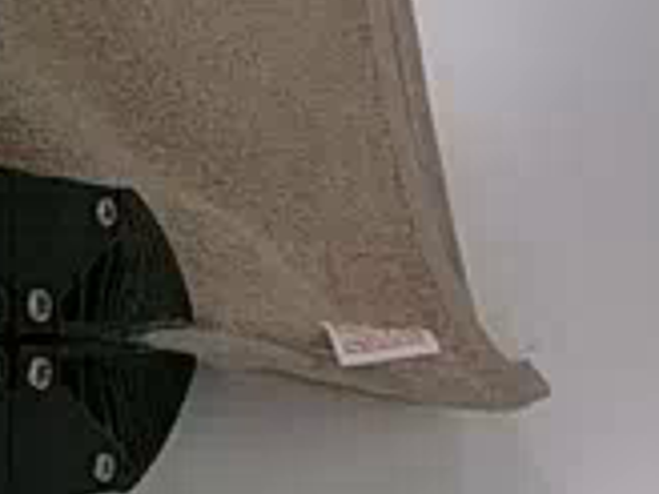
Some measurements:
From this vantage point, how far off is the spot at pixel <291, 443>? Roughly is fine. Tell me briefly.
About 10 in from the camera.

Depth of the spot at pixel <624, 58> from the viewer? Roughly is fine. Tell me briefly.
Its depth is about 14 in.

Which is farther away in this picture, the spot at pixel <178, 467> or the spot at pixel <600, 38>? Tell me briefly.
That would be the spot at pixel <600, 38>.

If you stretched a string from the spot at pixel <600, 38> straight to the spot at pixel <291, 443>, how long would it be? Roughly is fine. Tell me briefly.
Approximately 9 in.

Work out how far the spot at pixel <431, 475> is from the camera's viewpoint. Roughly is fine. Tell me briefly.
10 in, roughly.

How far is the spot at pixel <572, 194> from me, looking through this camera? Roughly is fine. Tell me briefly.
It's about 12 in away.

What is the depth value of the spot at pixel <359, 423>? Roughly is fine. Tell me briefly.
Somewhere near 10 in.

